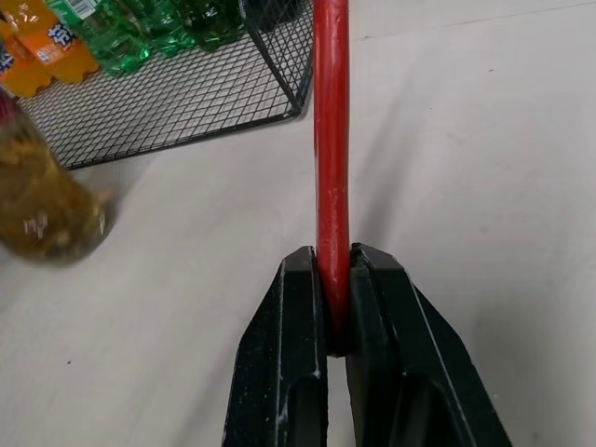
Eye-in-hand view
Q: I want the one farther from the camera, pixel x=294, y=77 or pixel x=338, y=191.
(A) pixel x=294, y=77
(B) pixel x=338, y=191
A: A
Q: I'd like to know which is nearer the camera: pixel x=325, y=310 or pixel x=515, y=268.
(A) pixel x=515, y=268
(B) pixel x=325, y=310
A: B
Q: Checking: how far is pixel x=508, y=26 from my camera right now?
(A) 0.21 meters
(B) 0.14 meters
A: A
Q: Range to pixel x=333, y=101?
(A) 0.30 meters
(B) 0.08 meters
(C) 0.12 meters
(D) 0.19 meters
A: B
